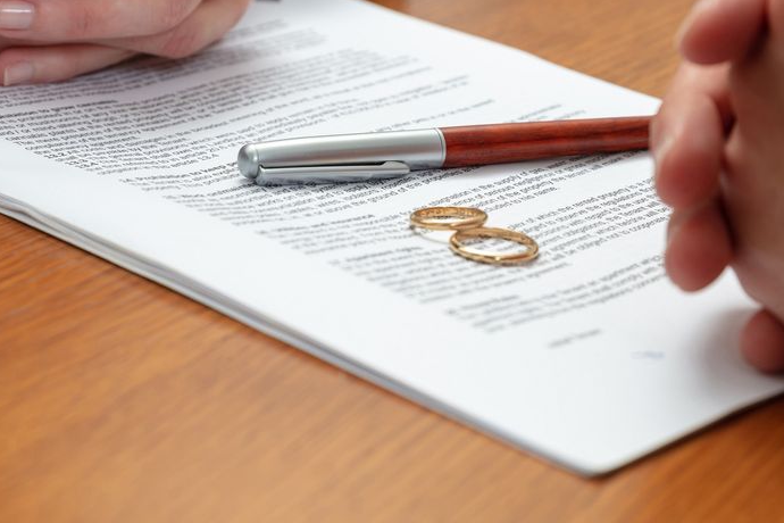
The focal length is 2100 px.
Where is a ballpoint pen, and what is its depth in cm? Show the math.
Location: (434, 149)
Endpoints: (236, 166), (647, 132)
Apparent size = sqrt((647 - 236)^2 + (166 - 132)^2) = 412 px
Actual size: about 10.8 cm
Distance = focal length * actual size / apparent size = 2100 * 10.8 / 412 = 55.0 cm
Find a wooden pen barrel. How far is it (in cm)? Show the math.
Location: (542, 140)
Endpoints: (448, 148), (648, 132)
Apparent size = sqrt((648 - 448)^2 + (148 - 132)^2) = 201 px
Actual size: about 5.4 cm
Distance = focal length * actual size / apparent size = 2100 * 5.4 / 201 = 56.4 cm
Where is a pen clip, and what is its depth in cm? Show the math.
Location: (331, 172)
Endpoints: (256, 176), (409, 169)
Apparent size = sqrt((409 - 256)^2 + (176 - 169)^2) = 153 px
Actual size: about 4.0 cm
Distance = focal length * actual size / apparent size = 2100 * 4.0 / 153 = 54.9 cm
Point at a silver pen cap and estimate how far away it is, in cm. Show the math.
Location: (341, 158)
Endpoints: (236, 165), (445, 150)
Apparent size = sqrt((445 - 236)^2 + (165 - 150)^2) = 210 px
Actual size: about 5.5 cm
Distance = focal length * actual size / apparent size = 2100 * 5.5 / 210 = 55.0 cm
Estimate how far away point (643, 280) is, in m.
0.50
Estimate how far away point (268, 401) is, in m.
0.45
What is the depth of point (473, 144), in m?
0.56
